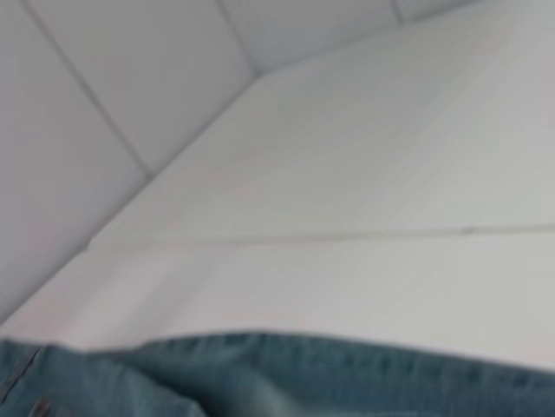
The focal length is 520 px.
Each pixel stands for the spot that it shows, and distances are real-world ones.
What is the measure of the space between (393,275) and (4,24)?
0.712 m

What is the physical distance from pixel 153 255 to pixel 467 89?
0.470m

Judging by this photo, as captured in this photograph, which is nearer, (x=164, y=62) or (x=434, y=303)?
(x=434, y=303)

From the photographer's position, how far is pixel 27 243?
0.852m

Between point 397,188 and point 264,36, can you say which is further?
point 264,36

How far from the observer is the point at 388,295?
423 mm

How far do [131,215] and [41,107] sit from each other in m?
0.227

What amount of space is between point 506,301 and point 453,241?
0.279ft

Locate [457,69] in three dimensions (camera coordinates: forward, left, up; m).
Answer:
(0.710, -0.234, 0.187)

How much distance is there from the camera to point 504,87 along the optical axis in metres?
0.608

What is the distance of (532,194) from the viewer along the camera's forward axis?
436mm

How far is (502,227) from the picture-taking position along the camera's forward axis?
0.422m

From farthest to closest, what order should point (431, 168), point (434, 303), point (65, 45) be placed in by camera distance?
1. point (65, 45)
2. point (431, 168)
3. point (434, 303)

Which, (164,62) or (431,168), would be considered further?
(164,62)

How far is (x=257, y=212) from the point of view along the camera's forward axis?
0.673 m

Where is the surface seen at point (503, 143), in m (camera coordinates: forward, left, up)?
(0.517, -0.215, 0.064)

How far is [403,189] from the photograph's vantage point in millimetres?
540

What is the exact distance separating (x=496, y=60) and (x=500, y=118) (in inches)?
6.02

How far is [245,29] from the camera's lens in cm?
111.4

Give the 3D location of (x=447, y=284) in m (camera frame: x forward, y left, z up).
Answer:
(0.400, -0.125, -0.057)

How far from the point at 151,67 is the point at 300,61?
320 mm

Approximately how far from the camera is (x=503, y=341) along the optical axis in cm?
33.4

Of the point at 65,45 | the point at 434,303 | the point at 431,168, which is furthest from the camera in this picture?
the point at 65,45
